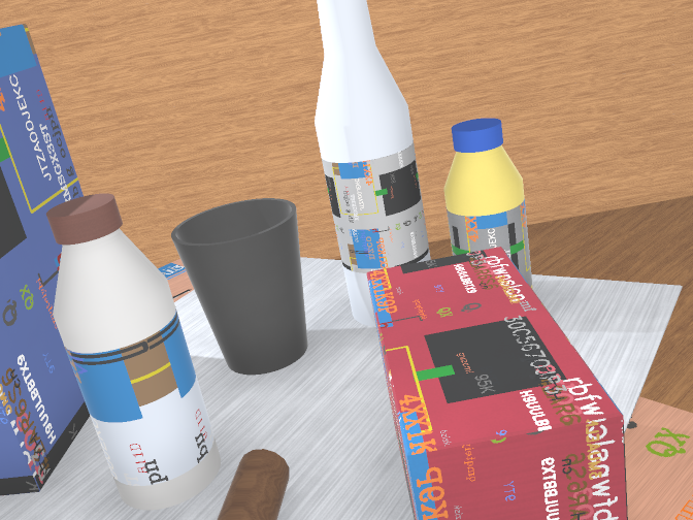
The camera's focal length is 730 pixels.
Query: Estimate depth: the bottle near 130,358. Roughly is fine. Tell me briefly.
Result: 33cm.
Query: How far is point 27,430 from where the picture was taken? Roughly is fine. Tell me briefly.
Result: Looks like 39cm.
Query: Can you tell me which is farther away, point 72,265 or point 424,142? Tell me briefly.
Result: The more distant is point 424,142.
Query: Need depth of point 316,73 from the camera. Roughly is fine. Tell me briefly.
Result: 270cm.
